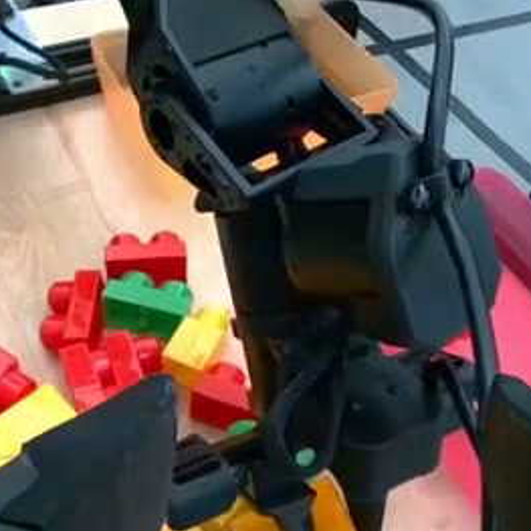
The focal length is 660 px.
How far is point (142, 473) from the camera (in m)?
0.083
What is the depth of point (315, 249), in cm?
24.1
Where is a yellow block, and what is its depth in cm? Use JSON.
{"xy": [41, 410], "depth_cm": 41.5}
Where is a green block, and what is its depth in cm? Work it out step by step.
Position in the image: (144, 309)
Edges: (103, 294), (185, 314)
Size in pixels = sqrt((185 - 103)**2 + (314 - 294)**2) = 84 px
Physical size ~ 6.2 cm
Distance = focal length * physical size / size in pixels = 660 * 6.2 / 84 = 48.7 cm
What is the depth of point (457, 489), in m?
0.442
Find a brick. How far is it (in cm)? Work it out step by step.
Position in the image: (158, 257)
Edges: (105, 263), (186, 256)
Size in pixels = sqrt((186 - 105)**2 + (263 - 256)**2) = 81 px
Physical size ~ 6.1 cm
Distance = focal length * physical size / size in pixels = 660 * 6.1 / 81 = 49.7 cm
